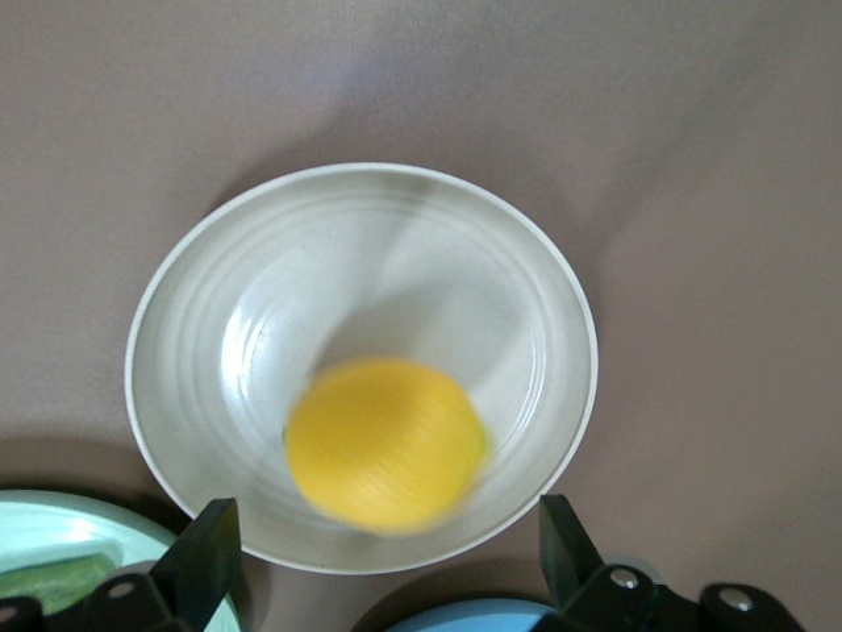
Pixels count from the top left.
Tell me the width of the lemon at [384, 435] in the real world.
81 mm
